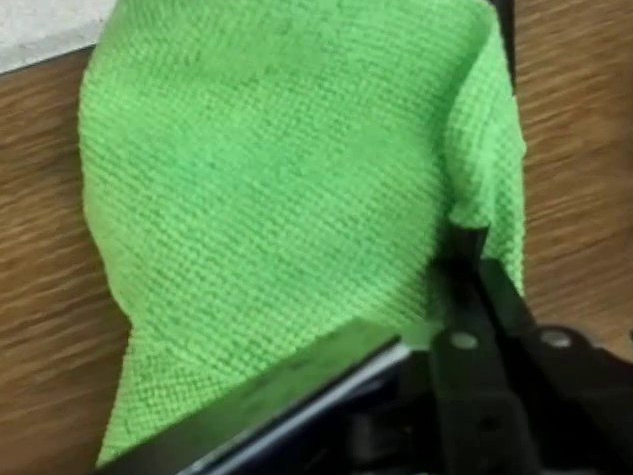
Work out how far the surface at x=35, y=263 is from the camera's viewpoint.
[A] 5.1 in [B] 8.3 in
B
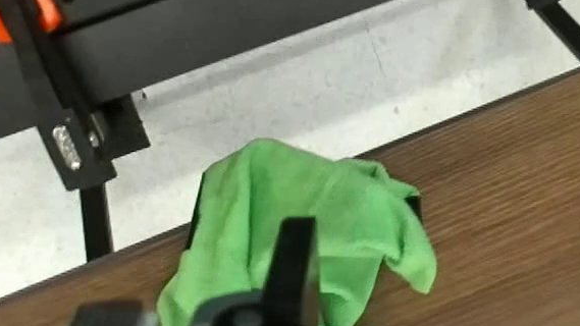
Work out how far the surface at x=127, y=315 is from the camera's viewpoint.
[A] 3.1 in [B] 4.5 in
B
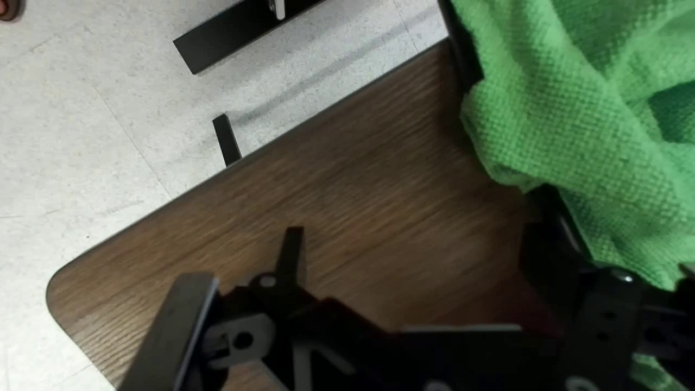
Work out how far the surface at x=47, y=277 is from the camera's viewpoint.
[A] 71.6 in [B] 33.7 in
B
